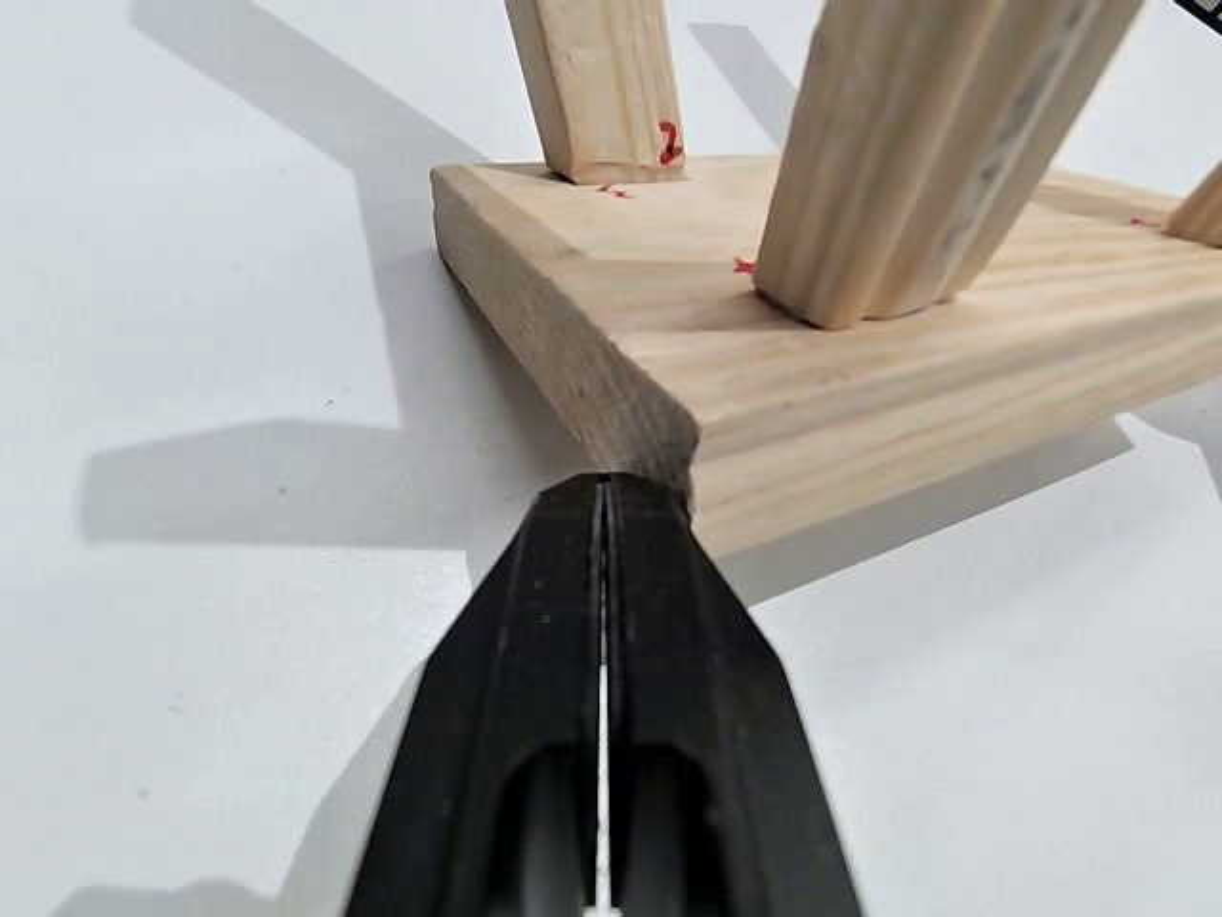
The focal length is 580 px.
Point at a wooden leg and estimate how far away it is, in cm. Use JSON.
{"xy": [930, 115], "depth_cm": 8.1}
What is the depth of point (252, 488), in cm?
13.6
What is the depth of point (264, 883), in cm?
10.4
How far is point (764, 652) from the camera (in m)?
0.06
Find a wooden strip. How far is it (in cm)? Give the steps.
Position in the image: (596, 56)
Edge pixels: (529, 98), (673, 78)
Size in pixels = sqrt((673 - 529)^2 + (98 - 78)^2) = 145 px
Physical size: about 4.0 cm
Distance from the camera = focal length * physical size / size in pixels = 580 * 4.0 / 145 = 16.0 cm
